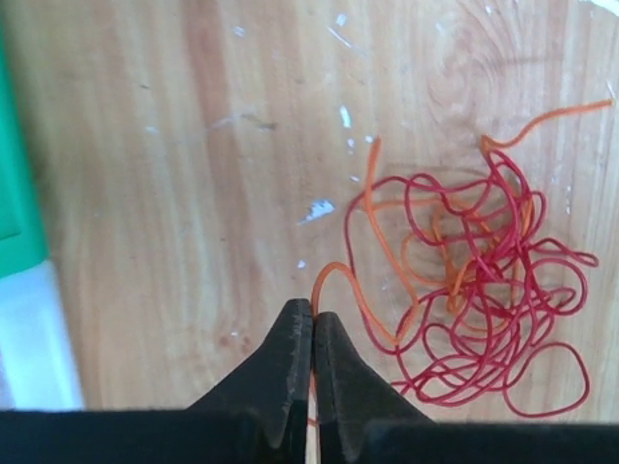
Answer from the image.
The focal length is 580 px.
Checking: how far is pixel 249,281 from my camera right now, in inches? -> 11 inches
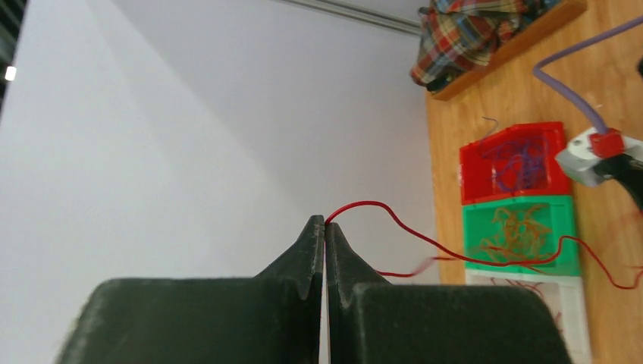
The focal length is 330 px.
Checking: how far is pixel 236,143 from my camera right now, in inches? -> 29 inches
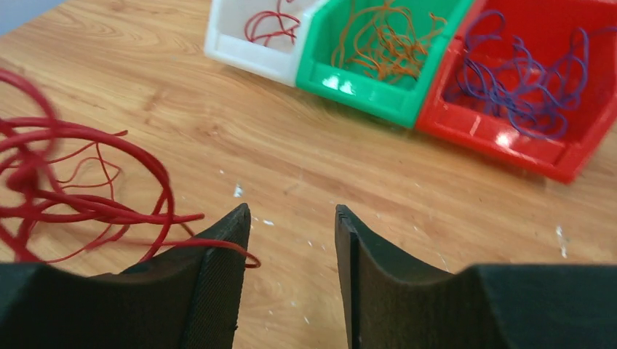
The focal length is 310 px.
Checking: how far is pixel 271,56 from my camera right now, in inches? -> 12 inches
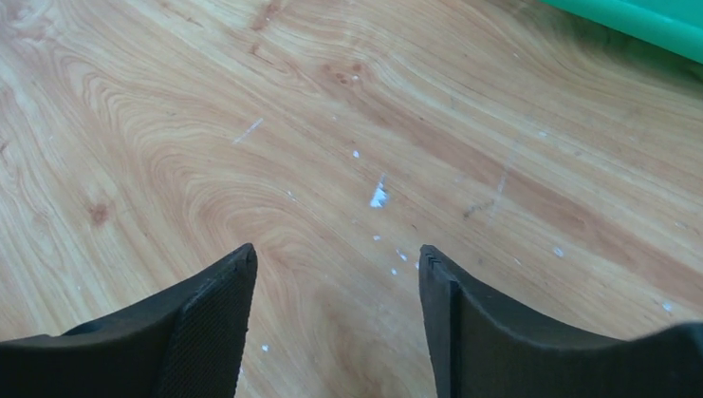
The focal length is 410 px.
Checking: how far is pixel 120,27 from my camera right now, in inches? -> 13 inches
